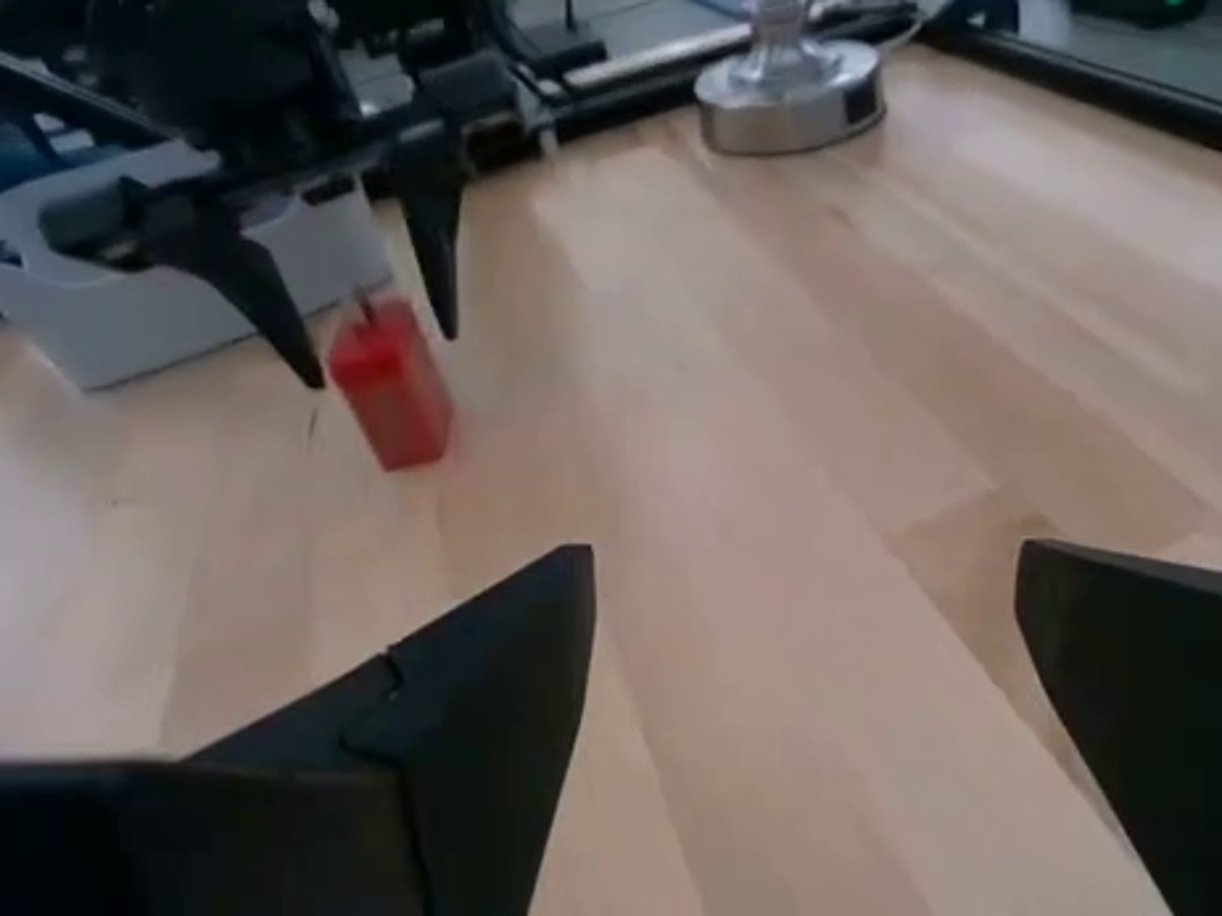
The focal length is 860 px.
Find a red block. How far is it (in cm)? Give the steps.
Location: (384, 370)
Edge pixels: (358, 314), (425, 461)
Size in the image = sqrt((425 - 358)^2 + (461 - 314)^2) = 162 px
Real size ≈ 6.5 cm
Distance from the camera = focal length * real size / size in the image = 860 * 6.5 / 162 = 34.5 cm
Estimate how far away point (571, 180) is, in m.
0.59
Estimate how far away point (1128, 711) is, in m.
0.08
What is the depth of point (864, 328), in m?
0.38
